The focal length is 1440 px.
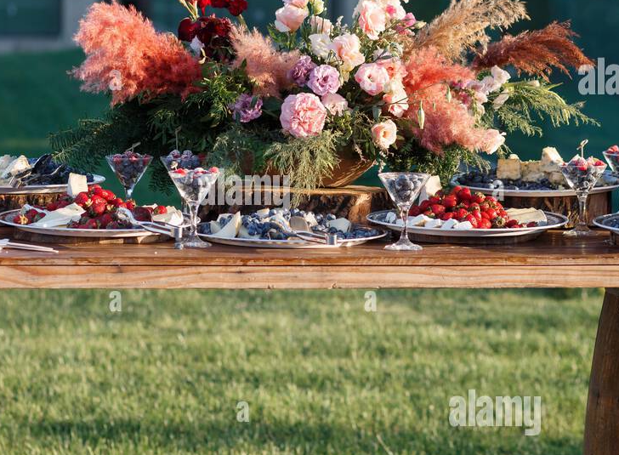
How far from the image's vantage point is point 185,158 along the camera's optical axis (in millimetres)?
3381

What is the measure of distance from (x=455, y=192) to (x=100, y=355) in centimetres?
364

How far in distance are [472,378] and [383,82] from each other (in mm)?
3126

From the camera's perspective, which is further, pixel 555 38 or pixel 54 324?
pixel 54 324

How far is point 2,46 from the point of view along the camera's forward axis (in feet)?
88.4

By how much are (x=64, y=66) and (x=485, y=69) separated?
17197 mm

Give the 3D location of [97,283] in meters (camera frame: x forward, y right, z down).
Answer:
(3.09, -0.46, 0.12)

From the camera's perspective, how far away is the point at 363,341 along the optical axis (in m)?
7.19

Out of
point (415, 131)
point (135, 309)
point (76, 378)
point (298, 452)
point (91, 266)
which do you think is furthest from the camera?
point (135, 309)

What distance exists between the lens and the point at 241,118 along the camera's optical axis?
3.65m

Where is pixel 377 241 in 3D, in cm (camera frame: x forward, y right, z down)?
(343, 16, 3)

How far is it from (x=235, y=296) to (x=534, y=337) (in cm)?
191

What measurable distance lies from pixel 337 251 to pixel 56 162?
996 millimetres

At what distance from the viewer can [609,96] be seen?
8.02m

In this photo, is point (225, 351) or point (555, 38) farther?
point (225, 351)

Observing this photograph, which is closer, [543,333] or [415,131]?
[415,131]

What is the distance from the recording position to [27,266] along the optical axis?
3.07 m

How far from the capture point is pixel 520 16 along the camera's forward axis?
380cm

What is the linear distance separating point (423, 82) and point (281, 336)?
376 cm

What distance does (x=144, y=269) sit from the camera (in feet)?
10.1

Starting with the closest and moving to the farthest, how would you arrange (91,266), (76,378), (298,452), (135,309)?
(91,266)
(298,452)
(76,378)
(135,309)

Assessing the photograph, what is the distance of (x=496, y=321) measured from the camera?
7622 millimetres

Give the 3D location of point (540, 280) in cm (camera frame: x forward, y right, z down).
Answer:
(313, 50, 11)
